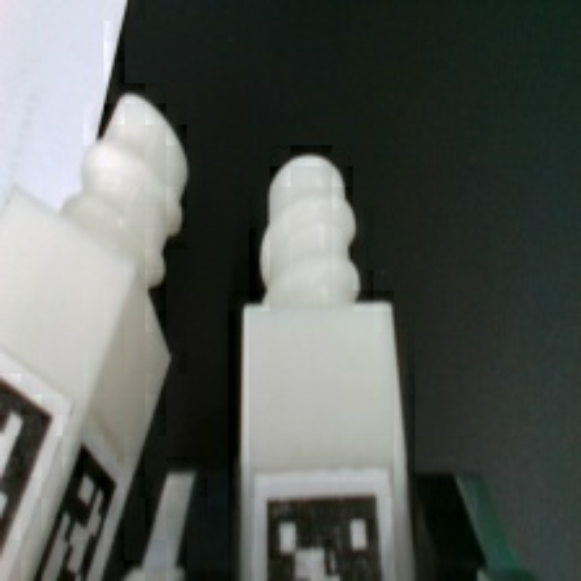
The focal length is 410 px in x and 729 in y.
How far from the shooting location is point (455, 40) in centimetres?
14.3

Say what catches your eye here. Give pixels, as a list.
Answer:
- leg (325, 390)

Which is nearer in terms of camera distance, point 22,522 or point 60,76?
point 22,522

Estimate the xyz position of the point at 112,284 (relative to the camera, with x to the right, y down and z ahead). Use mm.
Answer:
(-33, 0, 75)

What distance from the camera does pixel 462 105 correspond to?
136mm

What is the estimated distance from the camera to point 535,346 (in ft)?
0.379

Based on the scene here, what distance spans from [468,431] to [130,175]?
90mm

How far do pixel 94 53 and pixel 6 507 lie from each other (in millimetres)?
95

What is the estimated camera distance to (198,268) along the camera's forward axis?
0.386 ft

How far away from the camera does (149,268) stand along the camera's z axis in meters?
0.087

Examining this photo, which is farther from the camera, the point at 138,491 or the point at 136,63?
the point at 136,63

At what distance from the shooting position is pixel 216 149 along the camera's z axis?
0.419ft

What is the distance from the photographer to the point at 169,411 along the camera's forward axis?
107 millimetres

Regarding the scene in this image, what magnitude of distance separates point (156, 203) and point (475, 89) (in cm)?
10.6

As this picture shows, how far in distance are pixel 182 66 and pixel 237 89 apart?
18 millimetres

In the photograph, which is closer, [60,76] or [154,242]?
[154,242]

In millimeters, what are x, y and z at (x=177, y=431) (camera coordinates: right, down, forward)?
(-30, 21, 105)

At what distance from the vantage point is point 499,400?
11.1 cm
